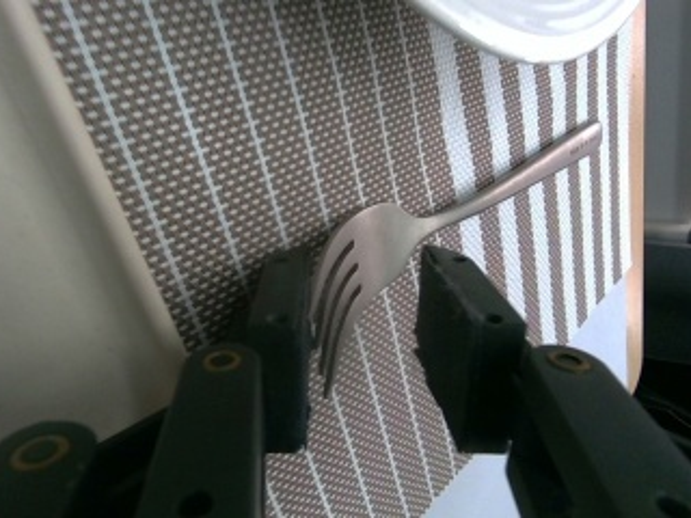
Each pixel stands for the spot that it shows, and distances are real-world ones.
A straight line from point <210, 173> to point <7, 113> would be 3.4 centimetres long.
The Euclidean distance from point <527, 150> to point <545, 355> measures 12.1 centimetres.
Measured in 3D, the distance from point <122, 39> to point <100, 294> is 4.2 centimetres.
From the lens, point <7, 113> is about 6.2 centimetres away.
